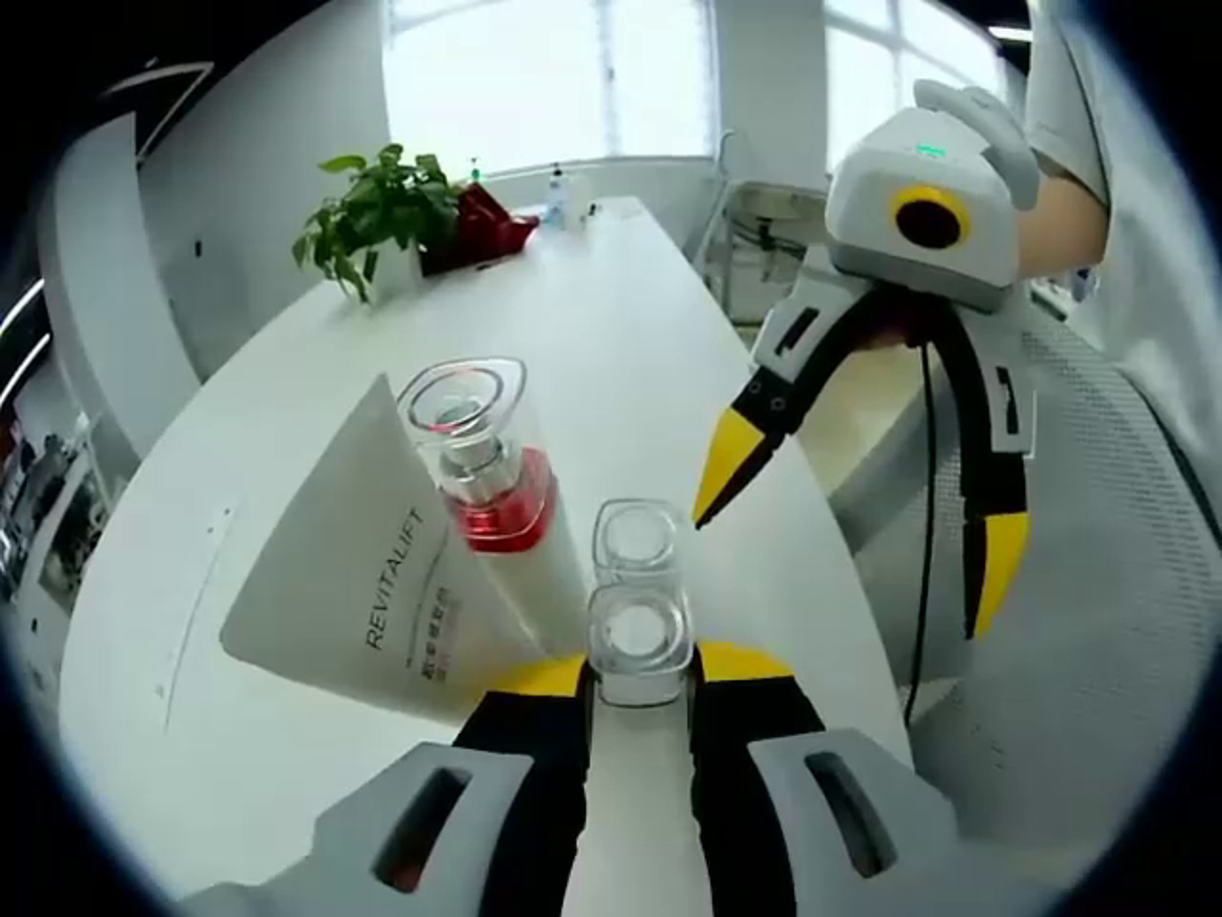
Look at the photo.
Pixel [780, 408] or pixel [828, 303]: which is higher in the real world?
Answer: pixel [828, 303]
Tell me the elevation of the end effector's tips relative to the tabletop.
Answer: 0.102 m
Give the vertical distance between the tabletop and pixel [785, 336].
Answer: 0.152 m
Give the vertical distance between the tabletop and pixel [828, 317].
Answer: 0.162 m
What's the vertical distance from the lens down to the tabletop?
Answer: 0.225 m
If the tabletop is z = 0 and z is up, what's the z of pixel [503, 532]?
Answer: 0.128 m
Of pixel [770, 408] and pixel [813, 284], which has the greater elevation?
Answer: pixel [813, 284]
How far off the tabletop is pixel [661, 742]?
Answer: 0.000 m
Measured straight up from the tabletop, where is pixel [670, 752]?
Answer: 0.000 m
